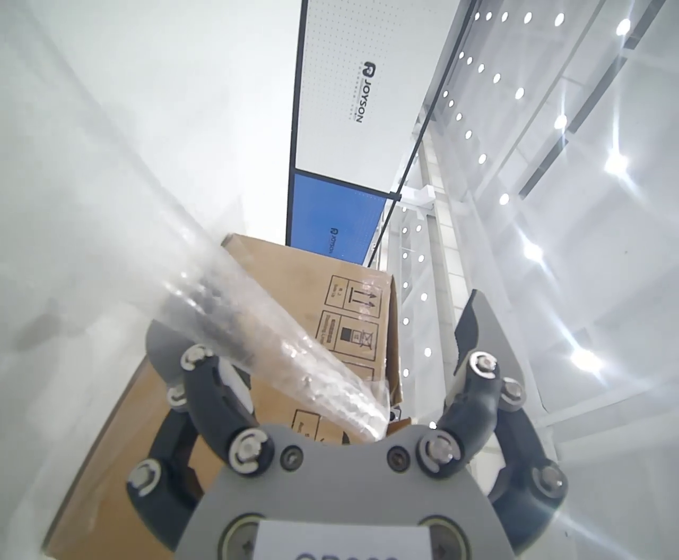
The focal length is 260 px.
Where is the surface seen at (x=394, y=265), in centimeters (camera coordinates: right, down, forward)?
(115.7, -33.4, 610.6)

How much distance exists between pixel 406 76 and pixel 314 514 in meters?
2.345

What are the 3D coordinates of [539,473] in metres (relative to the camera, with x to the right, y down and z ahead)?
(0.049, 0.050, 0.060)

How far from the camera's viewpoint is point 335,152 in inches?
88.66

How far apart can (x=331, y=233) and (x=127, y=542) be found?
284.0 centimetres

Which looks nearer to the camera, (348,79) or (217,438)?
(217,438)

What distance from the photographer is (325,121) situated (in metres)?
2.079

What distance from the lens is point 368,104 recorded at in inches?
76.73

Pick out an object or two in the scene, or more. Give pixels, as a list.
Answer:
- crinkly clear plastic strip (255, 323)

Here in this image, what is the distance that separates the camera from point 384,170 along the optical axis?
7.544 feet

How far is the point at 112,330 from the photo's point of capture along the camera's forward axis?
0.129 metres

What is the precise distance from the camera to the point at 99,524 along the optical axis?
110 mm

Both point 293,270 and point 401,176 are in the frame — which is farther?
point 401,176

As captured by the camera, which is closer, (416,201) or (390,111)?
(390,111)

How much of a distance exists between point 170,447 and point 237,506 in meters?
0.037

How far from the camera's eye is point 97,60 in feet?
0.279

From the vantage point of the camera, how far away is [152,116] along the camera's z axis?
120mm

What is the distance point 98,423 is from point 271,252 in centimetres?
16.1
